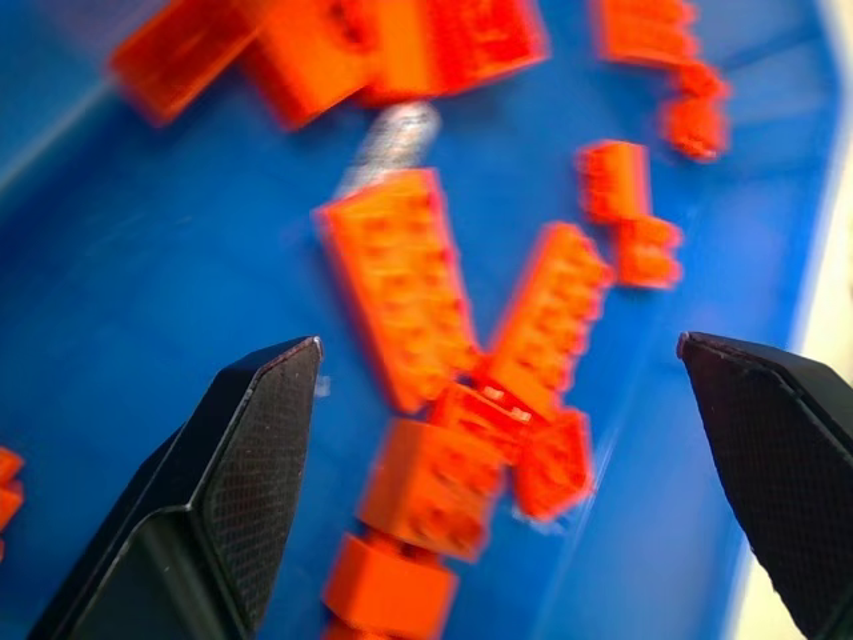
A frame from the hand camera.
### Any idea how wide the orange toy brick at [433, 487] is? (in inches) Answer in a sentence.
The physical width of the orange toy brick at [433, 487] comes out to 1.3 inches.

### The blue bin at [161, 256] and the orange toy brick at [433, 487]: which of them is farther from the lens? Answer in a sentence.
Of the pair the blue bin at [161, 256] and the orange toy brick at [433, 487], the one farther out is the orange toy brick.

